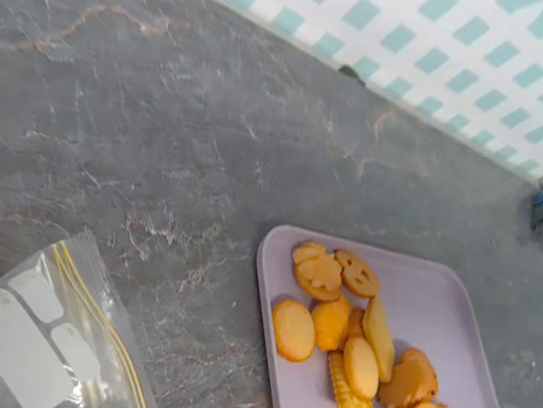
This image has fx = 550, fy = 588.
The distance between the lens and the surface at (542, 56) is 70.4 centimetres.
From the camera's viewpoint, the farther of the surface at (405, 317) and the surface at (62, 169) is the surface at (405, 317).
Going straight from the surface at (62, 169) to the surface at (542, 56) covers 58.9 centimetres.
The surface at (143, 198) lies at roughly 36.6 centimetres from the camera.
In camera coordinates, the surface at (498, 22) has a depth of 65.0 centimetres.
